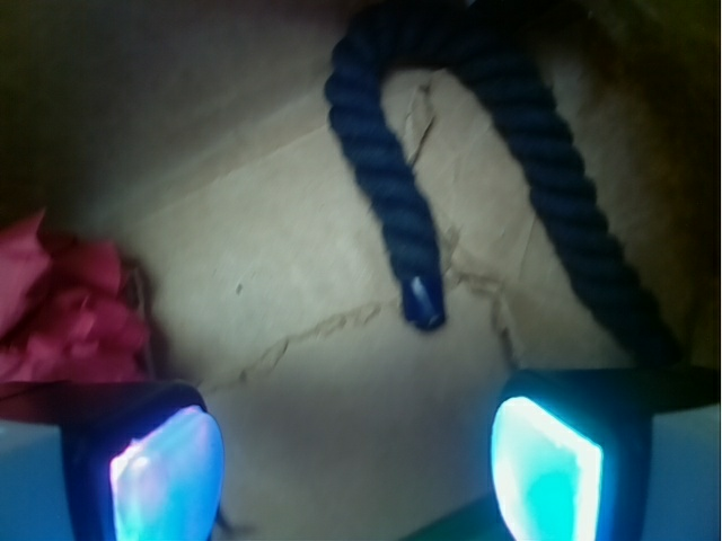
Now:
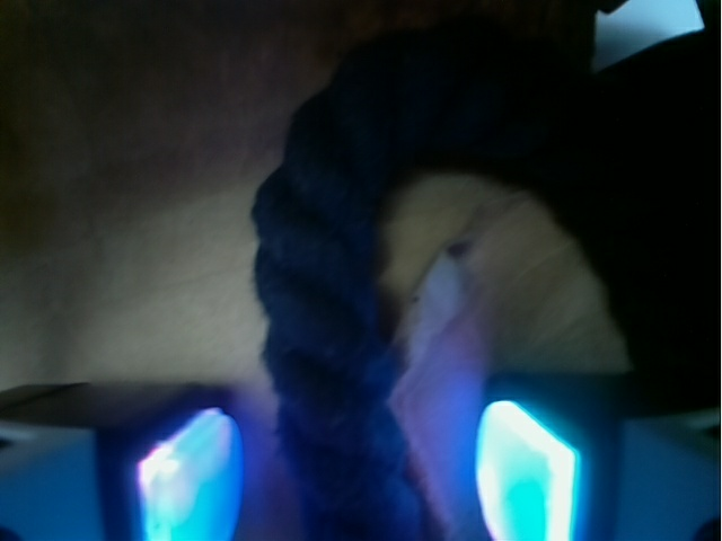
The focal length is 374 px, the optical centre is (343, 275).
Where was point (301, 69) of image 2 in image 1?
[329, 34]
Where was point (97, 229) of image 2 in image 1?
[240, 131]
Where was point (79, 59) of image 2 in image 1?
[226, 44]
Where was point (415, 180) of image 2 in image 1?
[392, 78]
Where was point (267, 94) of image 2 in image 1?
[315, 48]
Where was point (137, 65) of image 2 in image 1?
[254, 44]
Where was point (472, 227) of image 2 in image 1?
[423, 94]
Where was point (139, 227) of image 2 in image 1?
[261, 126]
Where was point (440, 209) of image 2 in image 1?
[406, 89]
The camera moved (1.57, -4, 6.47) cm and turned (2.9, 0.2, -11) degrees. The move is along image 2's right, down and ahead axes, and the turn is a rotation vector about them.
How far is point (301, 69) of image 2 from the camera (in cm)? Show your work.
In image 1: (329, 34)
Lens distortion: too large to triangulate
Depth by eye ≈ 5.5 cm
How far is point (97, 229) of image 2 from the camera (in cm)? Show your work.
In image 1: (240, 131)
Lens distortion: too large to triangulate
Depth by eye ≈ 6.1 cm
